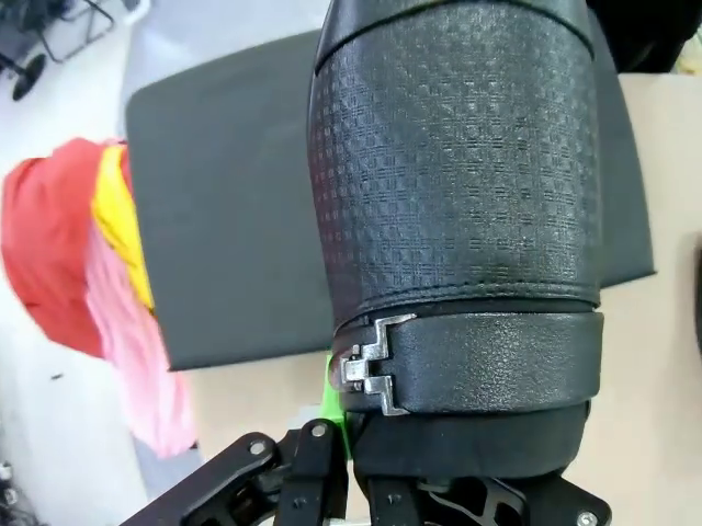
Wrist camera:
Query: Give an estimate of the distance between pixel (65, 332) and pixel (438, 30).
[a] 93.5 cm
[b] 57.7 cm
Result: a
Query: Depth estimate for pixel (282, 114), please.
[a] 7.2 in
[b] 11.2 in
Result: b
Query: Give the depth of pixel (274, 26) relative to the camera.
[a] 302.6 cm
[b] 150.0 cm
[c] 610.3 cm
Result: b
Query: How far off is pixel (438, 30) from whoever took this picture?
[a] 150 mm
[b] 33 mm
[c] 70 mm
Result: c
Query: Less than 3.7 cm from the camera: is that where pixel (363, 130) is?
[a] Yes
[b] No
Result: b
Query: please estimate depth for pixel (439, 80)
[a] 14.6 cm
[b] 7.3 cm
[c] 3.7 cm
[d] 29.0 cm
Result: b
